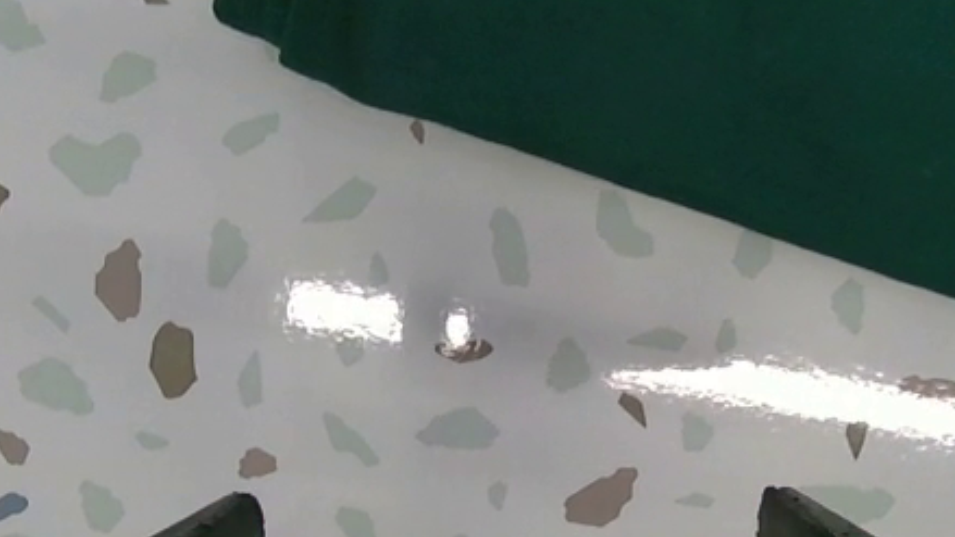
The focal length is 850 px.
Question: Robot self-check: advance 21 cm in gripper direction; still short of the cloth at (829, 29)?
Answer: No.

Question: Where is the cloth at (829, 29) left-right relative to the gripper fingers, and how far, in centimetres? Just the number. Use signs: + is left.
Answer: -6.8

